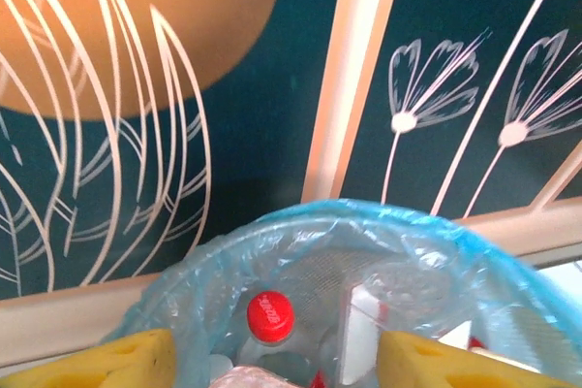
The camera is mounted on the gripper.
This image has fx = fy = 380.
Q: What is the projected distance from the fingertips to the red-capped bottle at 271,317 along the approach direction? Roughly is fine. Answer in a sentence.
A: Looking down the gripper's axis, the fingertips are behind the red-capped bottle at 271,317 by 11cm.
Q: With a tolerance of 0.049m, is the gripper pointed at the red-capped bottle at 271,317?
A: no
